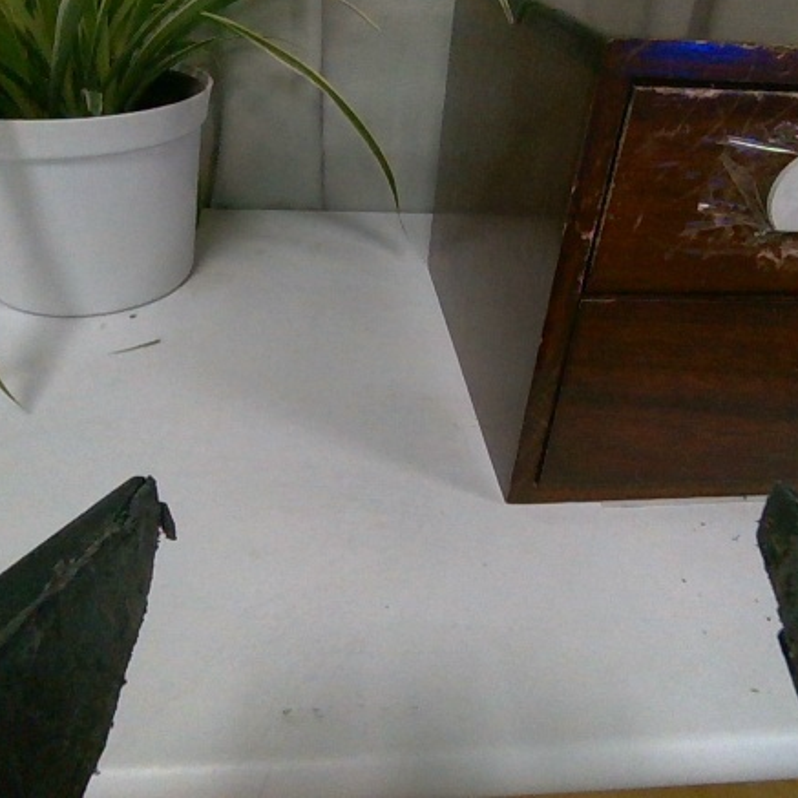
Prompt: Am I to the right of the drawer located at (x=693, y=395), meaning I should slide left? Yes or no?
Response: No.

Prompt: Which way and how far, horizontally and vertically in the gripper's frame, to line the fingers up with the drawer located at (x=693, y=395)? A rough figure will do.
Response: Right: 5 in / down: 4 in.

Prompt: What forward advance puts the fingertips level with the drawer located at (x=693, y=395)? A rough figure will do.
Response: 7 in.

